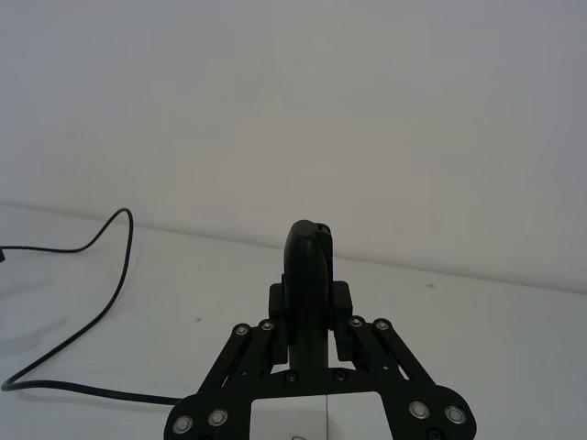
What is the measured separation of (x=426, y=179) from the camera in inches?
17.15

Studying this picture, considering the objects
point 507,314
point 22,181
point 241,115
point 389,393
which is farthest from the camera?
point 22,181

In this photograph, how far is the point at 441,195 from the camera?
0.440m

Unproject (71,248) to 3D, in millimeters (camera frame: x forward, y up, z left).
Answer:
(478, -39, 300)

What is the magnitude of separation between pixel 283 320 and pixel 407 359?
0.053 metres

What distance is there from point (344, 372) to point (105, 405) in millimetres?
249

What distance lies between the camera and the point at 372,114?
1.373ft

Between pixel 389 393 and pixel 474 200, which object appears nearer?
pixel 389 393

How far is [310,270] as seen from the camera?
14.8 cm

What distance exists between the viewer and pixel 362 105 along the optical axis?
0.417 meters

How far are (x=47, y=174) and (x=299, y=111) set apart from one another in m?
0.460

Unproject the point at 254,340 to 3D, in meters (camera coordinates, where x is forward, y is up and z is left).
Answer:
(0.141, -0.047, 0.016)

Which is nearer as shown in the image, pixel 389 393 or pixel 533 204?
pixel 389 393

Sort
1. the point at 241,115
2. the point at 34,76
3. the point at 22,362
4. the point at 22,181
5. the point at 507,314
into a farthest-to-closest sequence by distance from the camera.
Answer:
the point at 22,181 > the point at 34,76 > the point at 241,115 > the point at 507,314 > the point at 22,362

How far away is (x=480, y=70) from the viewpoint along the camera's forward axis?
0.370 metres

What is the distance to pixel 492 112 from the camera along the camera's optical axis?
384 mm

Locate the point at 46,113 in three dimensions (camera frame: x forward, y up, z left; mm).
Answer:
(551, 165, 385)

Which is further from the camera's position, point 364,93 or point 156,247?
point 156,247

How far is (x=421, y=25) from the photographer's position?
367 millimetres

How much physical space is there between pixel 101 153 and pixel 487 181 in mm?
545

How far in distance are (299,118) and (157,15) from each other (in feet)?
0.706

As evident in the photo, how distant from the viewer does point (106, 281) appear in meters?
0.408

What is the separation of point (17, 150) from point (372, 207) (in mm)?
593
